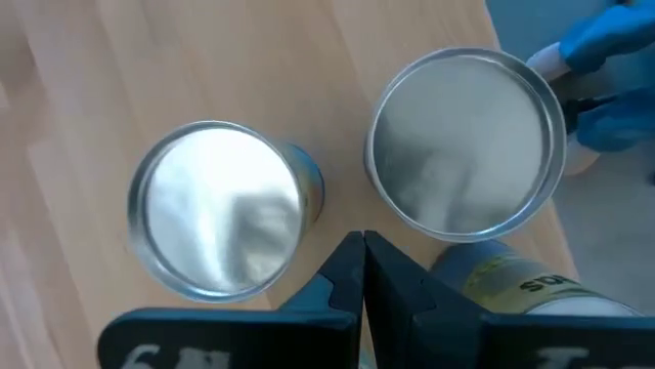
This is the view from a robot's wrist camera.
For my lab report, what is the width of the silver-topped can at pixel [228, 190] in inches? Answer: Around 2.6 in.
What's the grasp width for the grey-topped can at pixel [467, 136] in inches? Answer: Around 2.6 in.
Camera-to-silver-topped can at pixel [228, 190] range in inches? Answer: Around 4.9 in.
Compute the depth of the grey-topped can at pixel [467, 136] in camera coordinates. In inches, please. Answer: Around 4.6 in.
